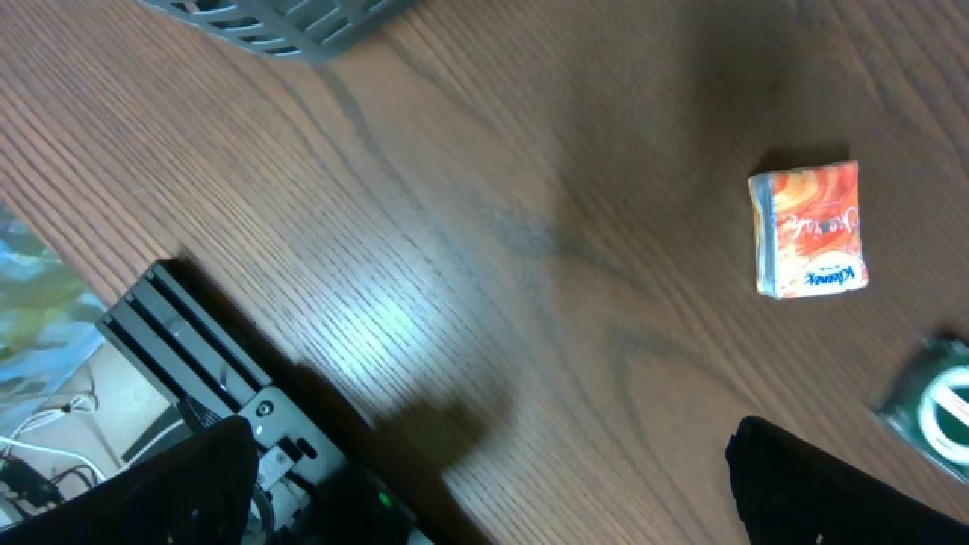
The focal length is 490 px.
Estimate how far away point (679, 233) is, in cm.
30.7
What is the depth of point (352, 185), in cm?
31.3
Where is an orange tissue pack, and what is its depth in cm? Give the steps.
Location: (806, 199)
Edges: (802, 169), (814, 294)
Apparent span = sqrt((814 - 802)^2 + (294 - 169)^2) = 126 px
Real span ≈ 7.1 cm
Depth = focal length * real span / apparent span = 490 * 7.1 / 126 = 27.6 cm
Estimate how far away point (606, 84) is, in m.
0.302
